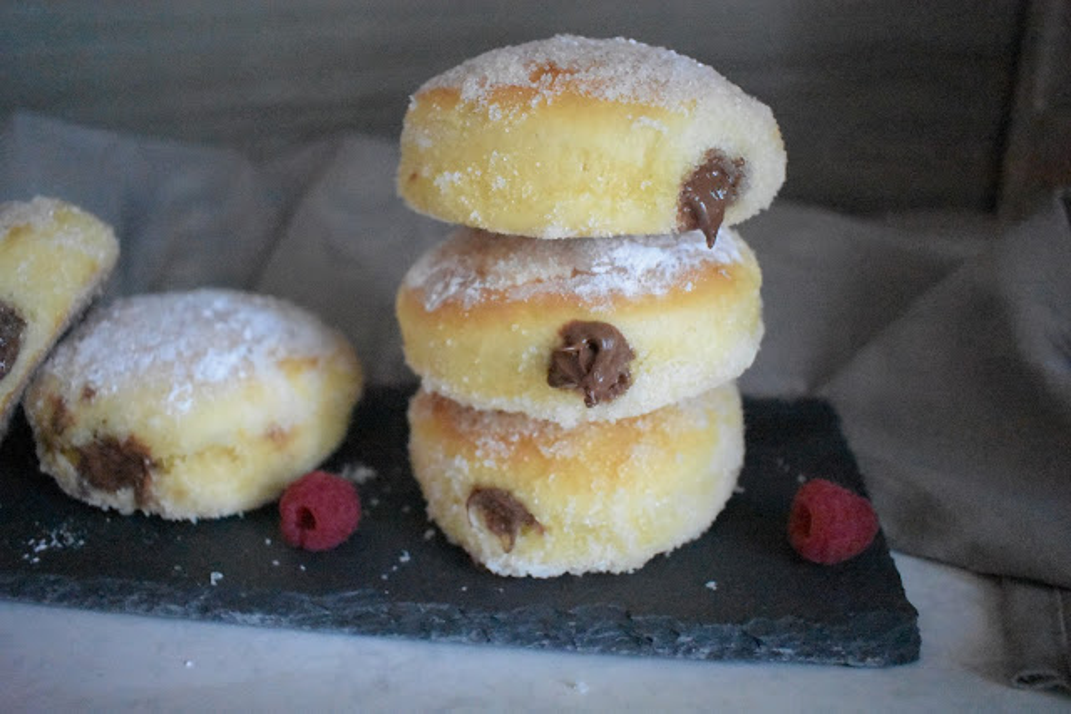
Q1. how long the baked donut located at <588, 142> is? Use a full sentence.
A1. Physically, the baked donut located at <588, 142> is about 8.1 centimetres in length.

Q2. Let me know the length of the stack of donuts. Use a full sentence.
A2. Measured along its longest side, the stack of donuts is about 11.9 centimetres.

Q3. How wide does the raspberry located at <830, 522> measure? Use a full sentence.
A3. A gripper closing on the raspberry located at <830, 522> needs an opening of about 1.8 centimetres.

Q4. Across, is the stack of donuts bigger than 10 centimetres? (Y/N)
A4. N

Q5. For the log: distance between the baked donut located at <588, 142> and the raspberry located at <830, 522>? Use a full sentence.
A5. The Euclidean distance from the baked donut located at <588, 142> to the raspberry located at <830, 522> measures 10.7 centimetres.

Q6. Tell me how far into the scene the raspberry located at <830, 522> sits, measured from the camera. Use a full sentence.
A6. The raspberry located at <830, 522> lies at roughly 35.2 centimetres from the camera.

